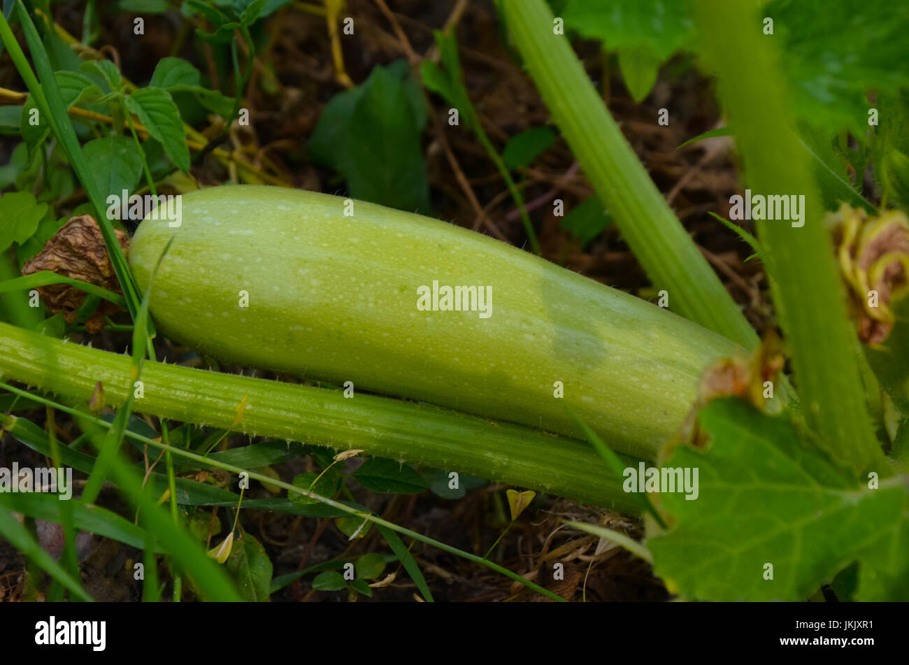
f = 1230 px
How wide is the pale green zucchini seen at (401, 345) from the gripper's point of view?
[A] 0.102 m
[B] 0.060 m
[B]
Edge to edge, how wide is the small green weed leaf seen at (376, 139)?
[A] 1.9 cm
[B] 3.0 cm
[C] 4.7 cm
[C]
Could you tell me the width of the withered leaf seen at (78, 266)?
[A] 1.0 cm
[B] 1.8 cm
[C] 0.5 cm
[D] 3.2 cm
[D]
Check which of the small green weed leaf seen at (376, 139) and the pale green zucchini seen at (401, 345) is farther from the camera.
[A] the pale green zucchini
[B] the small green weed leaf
[B]
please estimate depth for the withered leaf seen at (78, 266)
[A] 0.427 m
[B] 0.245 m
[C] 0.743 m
[A]
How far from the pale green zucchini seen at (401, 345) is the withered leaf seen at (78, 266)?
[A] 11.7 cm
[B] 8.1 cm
[A]
